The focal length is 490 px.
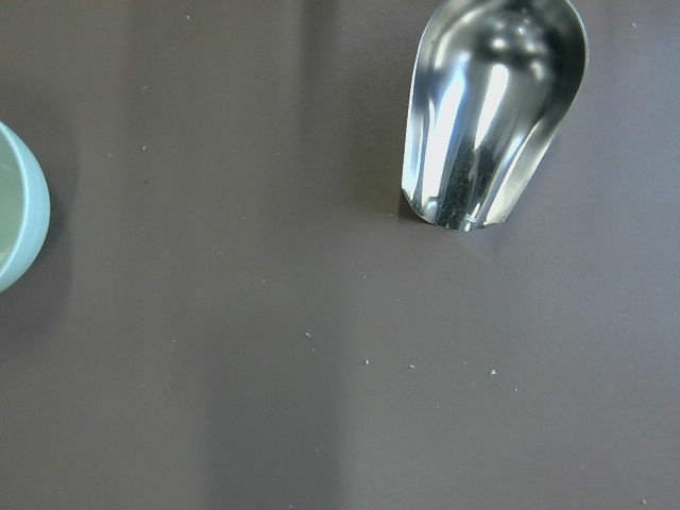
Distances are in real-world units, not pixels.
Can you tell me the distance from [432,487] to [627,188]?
0.750 ft

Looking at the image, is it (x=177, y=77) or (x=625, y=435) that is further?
(x=177, y=77)

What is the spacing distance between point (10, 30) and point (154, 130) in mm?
132

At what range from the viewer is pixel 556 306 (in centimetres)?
31.5

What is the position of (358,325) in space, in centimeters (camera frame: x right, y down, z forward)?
(1.1, 4.7, 32.2)

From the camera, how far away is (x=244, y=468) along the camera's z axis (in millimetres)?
322

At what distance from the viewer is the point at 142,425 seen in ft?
1.07

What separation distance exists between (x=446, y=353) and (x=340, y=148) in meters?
0.15

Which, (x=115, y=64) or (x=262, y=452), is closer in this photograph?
(x=262, y=452)

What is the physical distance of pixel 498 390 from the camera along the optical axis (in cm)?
31.4

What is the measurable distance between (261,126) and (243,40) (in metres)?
0.06

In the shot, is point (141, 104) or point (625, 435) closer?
point (625, 435)

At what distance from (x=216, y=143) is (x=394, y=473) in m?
0.25

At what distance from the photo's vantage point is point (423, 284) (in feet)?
1.05

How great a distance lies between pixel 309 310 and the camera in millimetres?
325

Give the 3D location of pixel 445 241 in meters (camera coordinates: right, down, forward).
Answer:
(0.068, -0.008, 0.322)

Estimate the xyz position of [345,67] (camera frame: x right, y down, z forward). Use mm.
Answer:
(3, -126, 332)

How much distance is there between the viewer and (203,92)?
33.8 centimetres

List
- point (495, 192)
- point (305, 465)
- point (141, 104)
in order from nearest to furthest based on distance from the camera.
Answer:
point (495, 192)
point (305, 465)
point (141, 104)

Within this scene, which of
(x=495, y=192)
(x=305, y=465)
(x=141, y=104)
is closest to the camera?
(x=495, y=192)

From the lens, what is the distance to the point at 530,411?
312 mm

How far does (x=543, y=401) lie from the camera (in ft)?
1.02

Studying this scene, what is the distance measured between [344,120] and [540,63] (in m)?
0.12
